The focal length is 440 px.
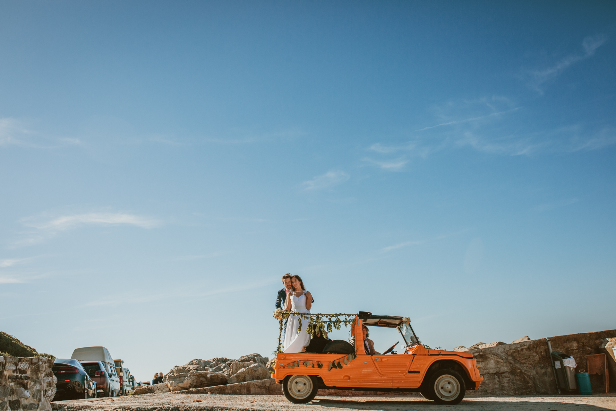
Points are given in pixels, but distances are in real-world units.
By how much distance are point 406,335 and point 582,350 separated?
6.01m

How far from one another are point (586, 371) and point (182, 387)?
11.3 metres

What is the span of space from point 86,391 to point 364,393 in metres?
7.60

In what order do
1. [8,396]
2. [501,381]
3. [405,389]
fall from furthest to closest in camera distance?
1. [501,381]
2. [405,389]
3. [8,396]

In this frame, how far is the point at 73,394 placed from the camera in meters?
11.6

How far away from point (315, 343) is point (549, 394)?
678cm

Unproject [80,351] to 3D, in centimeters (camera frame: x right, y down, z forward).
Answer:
(-1189, 763, 2311)

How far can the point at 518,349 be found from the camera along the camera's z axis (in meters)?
12.0

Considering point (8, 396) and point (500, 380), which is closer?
point (8, 396)

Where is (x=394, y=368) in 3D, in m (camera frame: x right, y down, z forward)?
(1.72, 3.25, 8.79)

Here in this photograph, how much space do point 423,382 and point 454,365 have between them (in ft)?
2.58

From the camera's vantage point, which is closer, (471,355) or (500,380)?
(471,355)

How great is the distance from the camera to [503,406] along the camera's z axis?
831cm

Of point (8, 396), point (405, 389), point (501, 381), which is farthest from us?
point (501, 381)

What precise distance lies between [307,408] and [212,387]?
560 cm

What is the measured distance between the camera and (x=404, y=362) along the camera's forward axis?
886 centimetres

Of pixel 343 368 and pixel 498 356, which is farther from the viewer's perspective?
pixel 498 356

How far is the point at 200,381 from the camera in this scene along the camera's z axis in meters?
13.5

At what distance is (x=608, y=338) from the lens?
460 inches

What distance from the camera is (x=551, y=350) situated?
1191 cm

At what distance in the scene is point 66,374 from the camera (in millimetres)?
11398

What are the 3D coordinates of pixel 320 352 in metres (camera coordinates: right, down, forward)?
(0.25, 3.09, 9.34)

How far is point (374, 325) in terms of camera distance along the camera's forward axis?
9.66 metres
